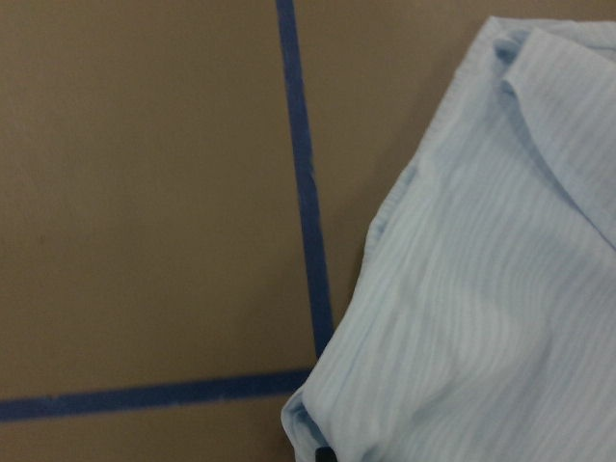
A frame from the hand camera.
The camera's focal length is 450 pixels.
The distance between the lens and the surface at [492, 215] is 20.9 centimetres.
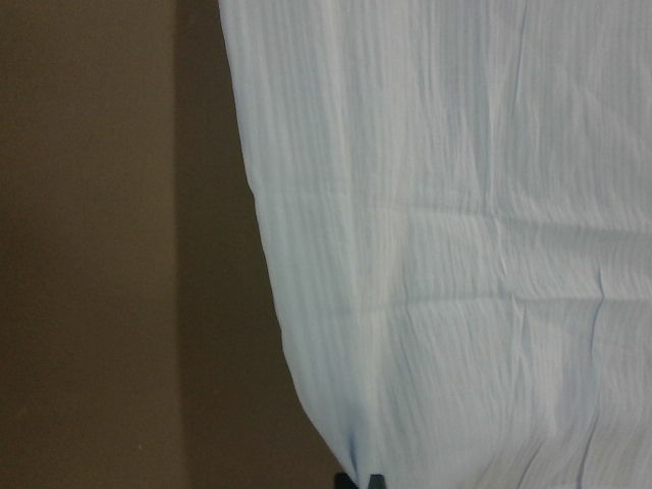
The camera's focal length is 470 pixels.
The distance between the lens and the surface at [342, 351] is 18.3 centimetres.
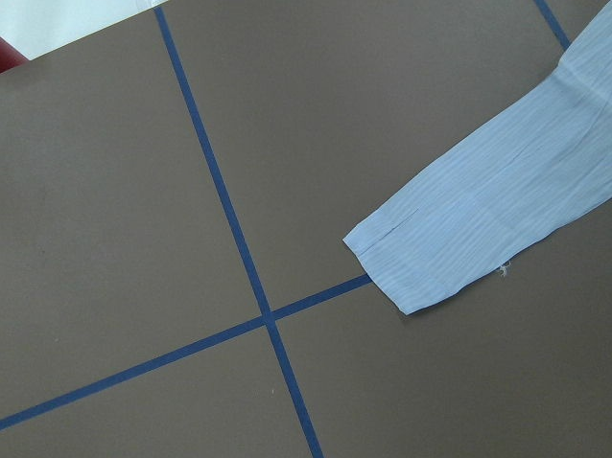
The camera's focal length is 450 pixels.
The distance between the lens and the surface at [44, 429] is 45.6 centimetres.
